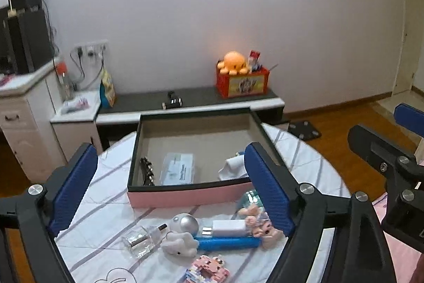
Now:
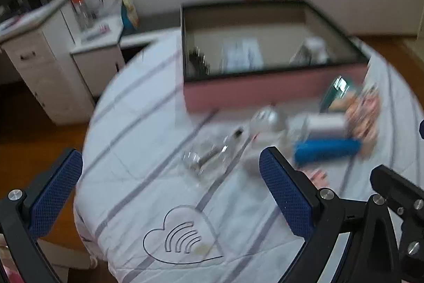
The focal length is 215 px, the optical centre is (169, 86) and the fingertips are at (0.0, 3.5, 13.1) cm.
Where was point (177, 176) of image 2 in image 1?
[118, 250]
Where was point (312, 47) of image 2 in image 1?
[234, 164]
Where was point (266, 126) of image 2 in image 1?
[178, 226]
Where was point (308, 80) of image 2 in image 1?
[227, 190]
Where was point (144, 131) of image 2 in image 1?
[100, 217]
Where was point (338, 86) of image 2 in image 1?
[250, 195]
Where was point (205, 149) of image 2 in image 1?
[139, 235]
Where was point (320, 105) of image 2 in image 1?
[235, 208]
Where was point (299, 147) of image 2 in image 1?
[204, 241]
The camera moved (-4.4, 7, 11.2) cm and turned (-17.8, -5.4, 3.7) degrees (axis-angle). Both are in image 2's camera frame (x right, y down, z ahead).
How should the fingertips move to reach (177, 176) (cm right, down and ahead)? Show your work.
Match in image 1: (118, 250)
Lens distortion: too large to triangulate
Estimated depth ≈ 20.6 cm
Right of the camera ≈ 0.9 cm
Down from the camera ≈ 9.2 cm
From the fingertips = (right, down, depth) − fingertips = (0.9, 9.2, 20.6) − (0.0, 3.5, 13.1) = (0.9, 5.7, 7.5) cm
Between the fingers? no
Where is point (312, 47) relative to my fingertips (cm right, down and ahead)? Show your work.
Match in image 1: (234, 164)
Lens distortion: too large to triangulate
Estimated depth ≈ 24.4 cm
Right of the camera ≈ 19.7 cm
Down from the camera ≈ -5.4 cm
From the fingertips = (right, down, depth) − fingertips = (19.7, -5.4, 24.4) − (0.0, 3.5, 13.1) = (19.7, -8.9, 11.3) cm
Between the fingers? no
